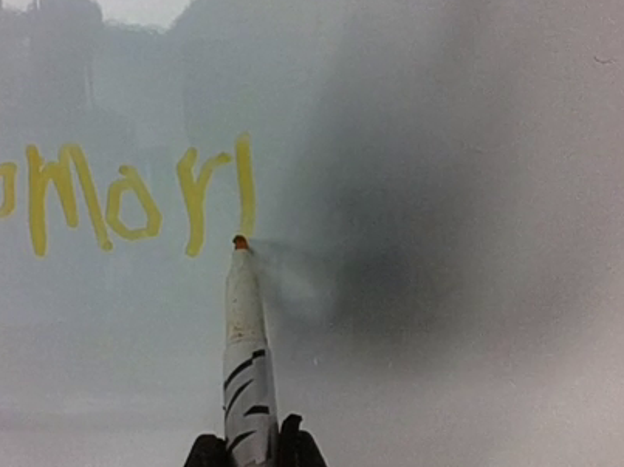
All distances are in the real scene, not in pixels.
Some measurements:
the point at (477, 5) distance from the point at (613, 464) = 219 mm.
distance camera to the point at (431, 153) = 125 mm.
lens-to-point at (206, 54) distance = 109 mm.
d_depth(the point at (322, 407), the point at (477, 5)) = 66 mm.
less depth (the point at (33, 158) vs the point at (613, 464)) = The point at (33, 158).
